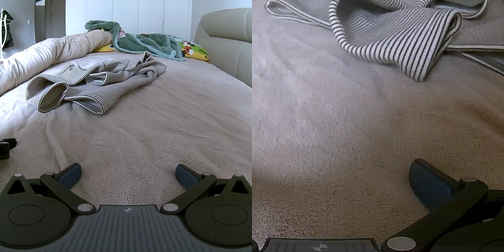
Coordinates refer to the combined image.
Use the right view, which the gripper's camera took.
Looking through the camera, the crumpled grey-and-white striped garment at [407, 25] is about 28.1 centimetres away.
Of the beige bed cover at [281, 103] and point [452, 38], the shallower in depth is the beige bed cover at [281, 103].
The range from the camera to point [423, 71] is 27.0 centimetres.
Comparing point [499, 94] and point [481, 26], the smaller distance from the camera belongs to point [499, 94].
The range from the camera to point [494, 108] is 25.4 centimetres.
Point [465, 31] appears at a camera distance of 35.3 centimetres.
